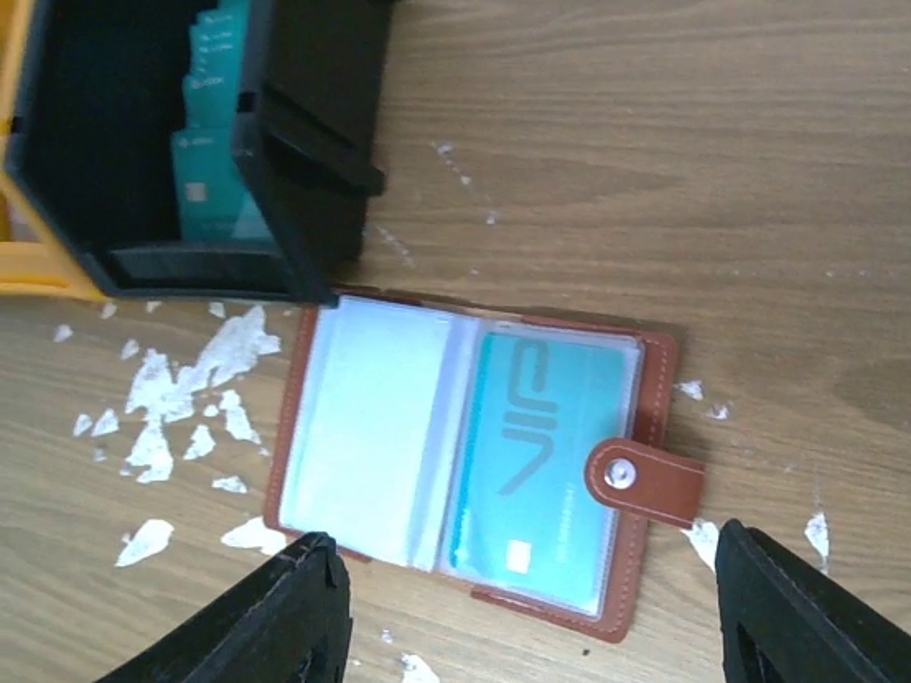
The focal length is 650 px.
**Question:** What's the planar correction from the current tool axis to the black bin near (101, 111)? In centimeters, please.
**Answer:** Left: 18.0 cm, then up: 4.2 cm.

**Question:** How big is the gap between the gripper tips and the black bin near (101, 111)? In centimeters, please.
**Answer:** 28.0 cm.

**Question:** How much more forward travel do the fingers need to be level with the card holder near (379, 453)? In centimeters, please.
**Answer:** 13.2 cm.

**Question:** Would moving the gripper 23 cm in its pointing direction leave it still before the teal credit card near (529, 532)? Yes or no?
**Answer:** No.

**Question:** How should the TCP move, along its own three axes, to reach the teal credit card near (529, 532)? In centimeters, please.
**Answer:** Left: 0.1 cm, then down: 8.5 cm, then forward: 10.0 cm.

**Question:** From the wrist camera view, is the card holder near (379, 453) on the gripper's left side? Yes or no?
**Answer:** Yes.

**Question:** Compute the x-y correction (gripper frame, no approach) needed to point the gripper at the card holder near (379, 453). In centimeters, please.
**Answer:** Left: 5.8 cm, then down: 7.4 cm.

